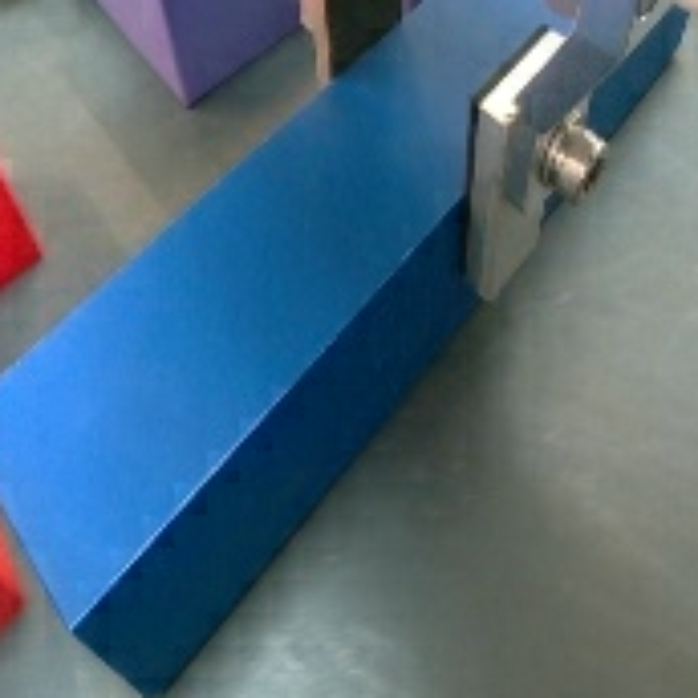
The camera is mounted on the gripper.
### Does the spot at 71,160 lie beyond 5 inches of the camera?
yes

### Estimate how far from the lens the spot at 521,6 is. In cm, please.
16.3 centimeters

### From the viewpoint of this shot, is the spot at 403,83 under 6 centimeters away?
no

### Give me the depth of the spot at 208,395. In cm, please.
12.0 centimeters

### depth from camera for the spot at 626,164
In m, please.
0.174 meters

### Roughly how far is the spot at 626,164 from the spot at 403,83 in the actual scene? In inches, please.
2.8 inches

